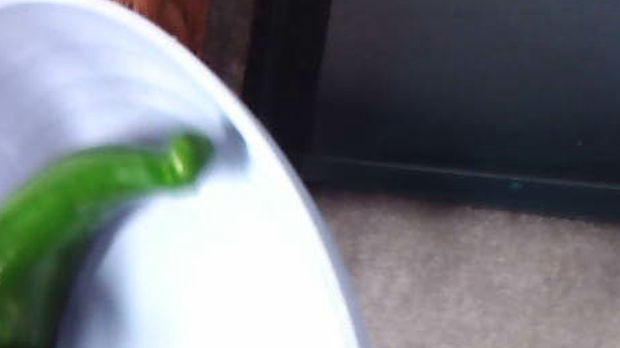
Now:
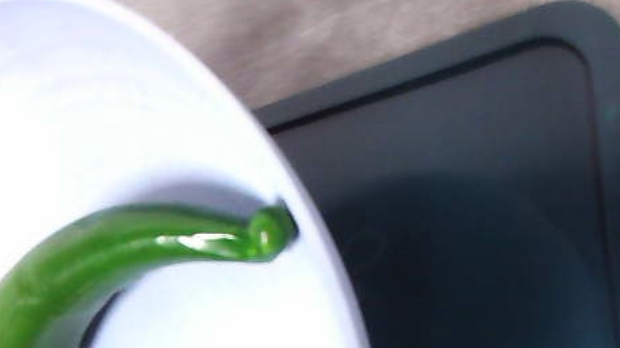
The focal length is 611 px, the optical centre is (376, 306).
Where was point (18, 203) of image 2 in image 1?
out of view
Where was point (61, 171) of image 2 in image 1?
out of view
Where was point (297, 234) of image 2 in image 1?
moved
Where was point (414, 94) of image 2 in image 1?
out of view
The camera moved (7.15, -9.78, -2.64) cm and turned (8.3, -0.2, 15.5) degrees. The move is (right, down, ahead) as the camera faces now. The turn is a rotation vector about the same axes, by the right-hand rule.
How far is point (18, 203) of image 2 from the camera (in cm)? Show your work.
In image 1: out of view, so can't triangulate
Depth ≈ 18.1 cm
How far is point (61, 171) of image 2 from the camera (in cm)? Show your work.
In image 1: out of view, so can't triangulate
Depth ≈ 17.1 cm
